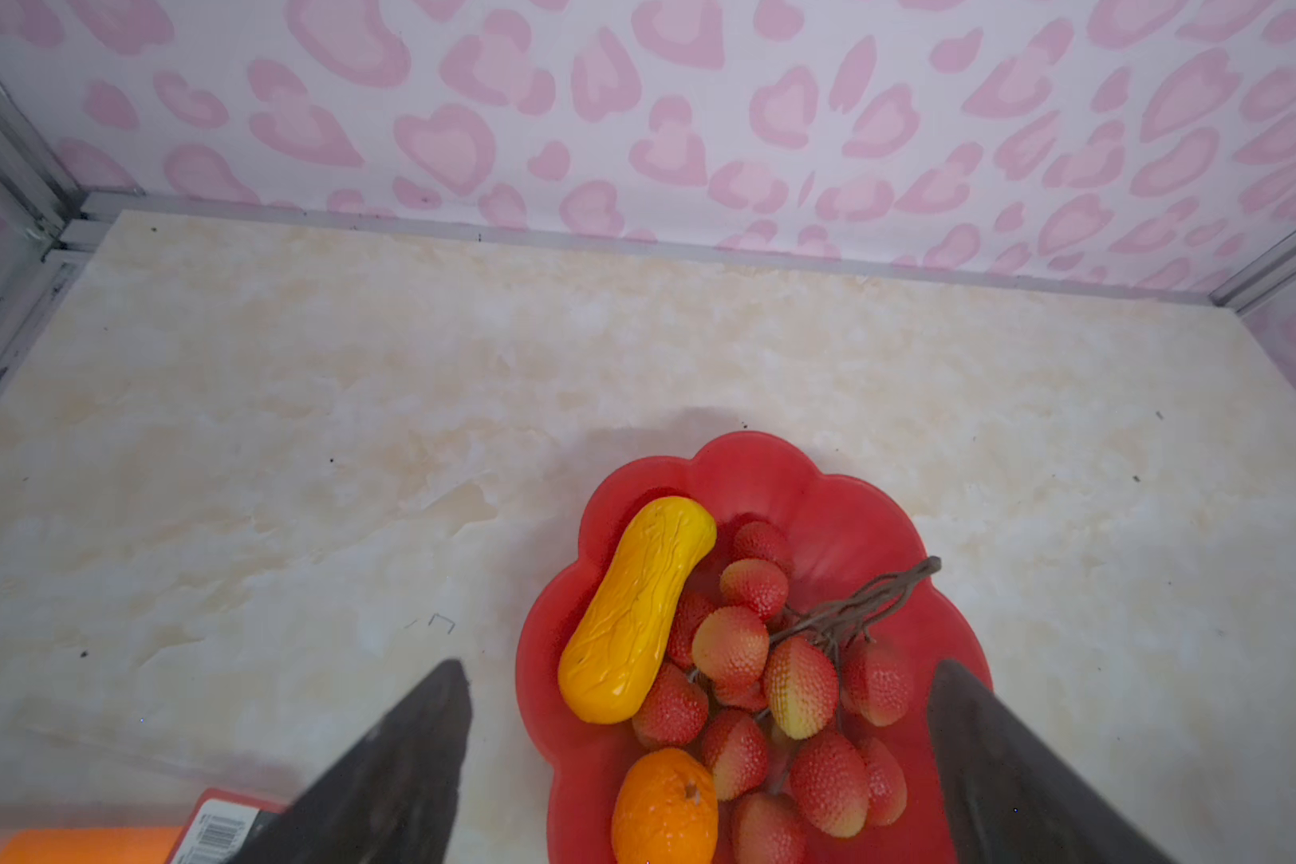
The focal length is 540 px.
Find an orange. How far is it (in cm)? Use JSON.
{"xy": [663, 809], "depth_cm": 23.6}
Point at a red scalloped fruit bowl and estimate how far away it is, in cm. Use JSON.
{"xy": [749, 476], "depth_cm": 34.9}
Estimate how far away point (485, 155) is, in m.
0.435
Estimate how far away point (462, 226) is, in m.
0.470
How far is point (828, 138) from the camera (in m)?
0.456
